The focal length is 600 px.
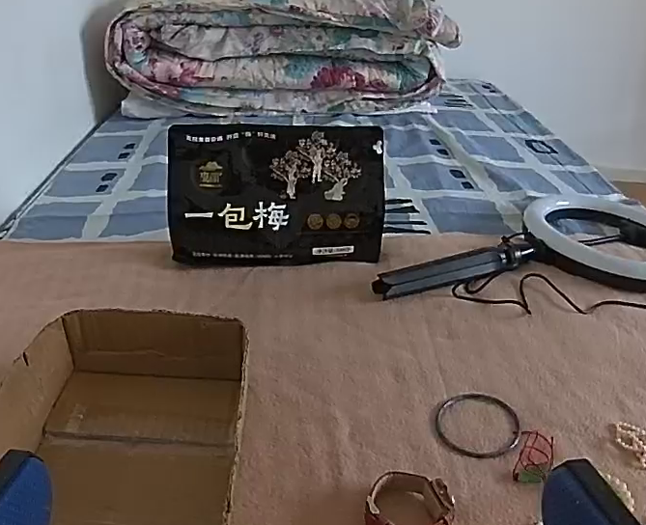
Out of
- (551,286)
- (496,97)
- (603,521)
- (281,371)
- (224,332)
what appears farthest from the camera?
(496,97)

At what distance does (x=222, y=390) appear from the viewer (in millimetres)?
475

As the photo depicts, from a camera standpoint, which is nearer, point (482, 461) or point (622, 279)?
point (482, 461)

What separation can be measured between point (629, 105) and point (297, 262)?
63.90 inches

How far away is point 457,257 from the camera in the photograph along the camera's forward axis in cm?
64.5

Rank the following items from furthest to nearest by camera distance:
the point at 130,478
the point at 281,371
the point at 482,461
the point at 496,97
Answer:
the point at 496,97, the point at 281,371, the point at 482,461, the point at 130,478

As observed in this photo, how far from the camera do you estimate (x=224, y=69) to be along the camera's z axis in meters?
1.186

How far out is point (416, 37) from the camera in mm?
1179

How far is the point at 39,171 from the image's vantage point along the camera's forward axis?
0.935 meters

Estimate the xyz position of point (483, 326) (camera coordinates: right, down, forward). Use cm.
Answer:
(15.9, 6.2, 57.4)

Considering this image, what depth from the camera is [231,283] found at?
0.628m

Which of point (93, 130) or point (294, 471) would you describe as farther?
point (93, 130)

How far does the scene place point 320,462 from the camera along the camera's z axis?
0.418 meters

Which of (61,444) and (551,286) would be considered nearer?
(61,444)

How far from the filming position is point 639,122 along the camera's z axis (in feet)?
5.910

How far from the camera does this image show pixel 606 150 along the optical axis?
1848mm

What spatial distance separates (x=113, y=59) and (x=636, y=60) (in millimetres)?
1590

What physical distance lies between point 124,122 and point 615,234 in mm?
982

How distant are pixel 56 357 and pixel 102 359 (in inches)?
1.64

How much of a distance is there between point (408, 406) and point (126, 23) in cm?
98.2

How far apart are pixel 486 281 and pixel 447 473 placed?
0.961 ft

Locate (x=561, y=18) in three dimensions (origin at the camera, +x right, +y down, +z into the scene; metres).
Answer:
(0.740, -0.754, 1.630)

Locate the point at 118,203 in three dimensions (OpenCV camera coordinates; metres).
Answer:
(-0.301, -0.090, 0.844)
